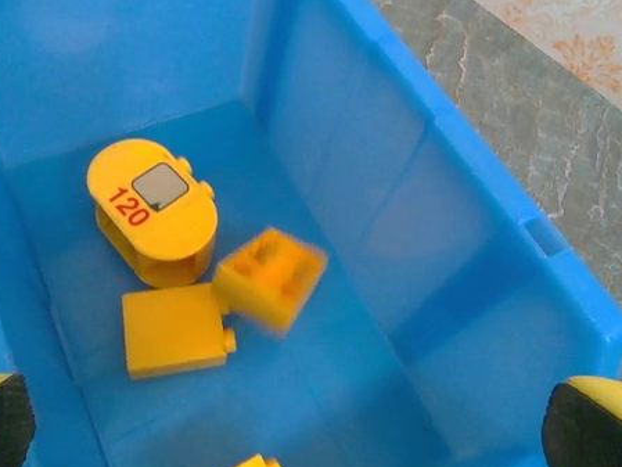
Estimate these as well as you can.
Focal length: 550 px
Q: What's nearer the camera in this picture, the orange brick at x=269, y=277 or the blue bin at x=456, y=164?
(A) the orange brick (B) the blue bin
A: (B) the blue bin
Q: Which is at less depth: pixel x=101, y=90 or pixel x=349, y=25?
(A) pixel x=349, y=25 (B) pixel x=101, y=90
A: (A) pixel x=349, y=25
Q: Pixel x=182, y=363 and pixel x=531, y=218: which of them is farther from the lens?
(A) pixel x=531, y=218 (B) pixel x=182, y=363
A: (B) pixel x=182, y=363
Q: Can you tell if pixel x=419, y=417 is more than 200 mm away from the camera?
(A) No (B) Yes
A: (B) Yes
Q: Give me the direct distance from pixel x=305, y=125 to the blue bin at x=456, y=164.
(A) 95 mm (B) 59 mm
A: (A) 95 mm
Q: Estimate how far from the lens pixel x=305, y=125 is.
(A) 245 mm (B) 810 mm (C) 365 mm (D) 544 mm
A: (A) 245 mm
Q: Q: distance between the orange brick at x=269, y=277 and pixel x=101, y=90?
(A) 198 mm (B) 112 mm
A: (B) 112 mm
